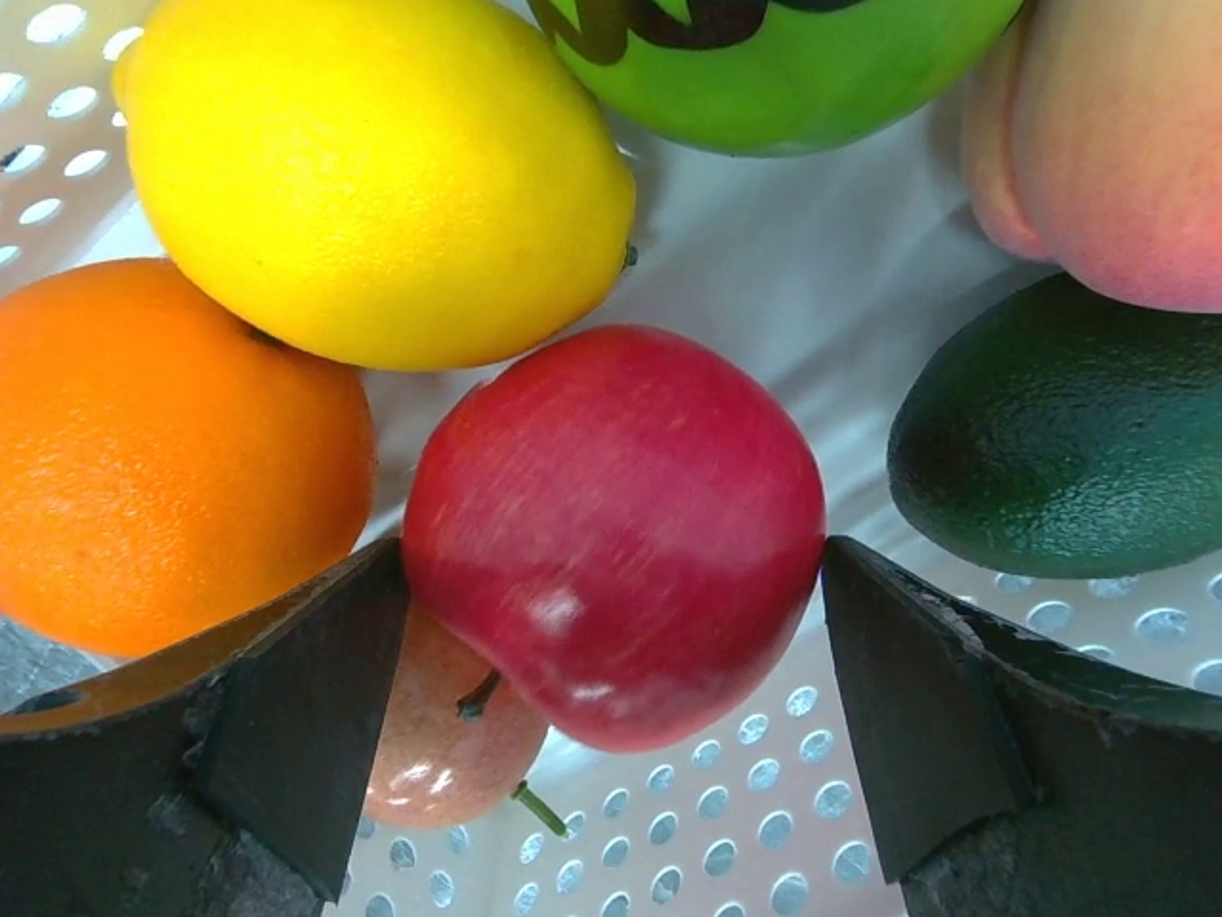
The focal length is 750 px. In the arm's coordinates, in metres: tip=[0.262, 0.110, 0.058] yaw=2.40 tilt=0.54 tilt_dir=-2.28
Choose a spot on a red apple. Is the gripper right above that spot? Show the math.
Red apple: at (617, 524)
Spot straight below the gripper: (610, 553)
Error right in the picture ≈ 0.002 m
Error up in the picture ≈ 0.020 m
Picture right, in the arm's axes = (cos(yaw), sin(yaw)) = (cos(2.40), sin(2.40)) = (-0.737, 0.675)
Picture up, in the arm's axes = (-sin(yaw), cos(yaw)) = (-0.675, -0.737)
Move = error right × picture right + error up × picture up = 0.002 × (-0.737, 0.675) + 0.020 × (-0.675, -0.737) = (-0.015, -0.013) m
Target = tip + move = (0.262, 0.110) + (-0.015, -0.013) = (0.247, 0.097) m
Length of the move = √((-0.015)² + (-0.013)²) = 0.01985 m
Lined up (within 0.02 m)? 0.01985 < 0.02, so yes
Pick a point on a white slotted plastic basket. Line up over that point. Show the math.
White slotted plastic basket: at (825, 268)
Spot straight below the gripper: (610, 553)
Error right in the picture ≈ 0.048 m
Error up in the picture ≈ 0.052 m
Picture right, in the arm's axes = (cos(yaw), sin(yaw)) = (cos(2.40), sin(2.40)) = (-0.737, 0.675)
Picture up, in the arm's axes = (-sin(yaw), cos(yaw)) = (-0.675, -0.737)
Move = error right × picture right + error up × picture up = 0.048 × (-0.737, 0.675) + 0.052 × (-0.675, -0.737) = (-0.070, -0.006) m
Target = tip + move = (0.262, 0.110) + (-0.070, -0.006) = (0.192, 0.104) m
Length of the move = √((-0.070)² + (-0.006)²) = 0.070 m
Lined up to begin with (within 0.02 m)? 0.070 ≥ 0.02, so no
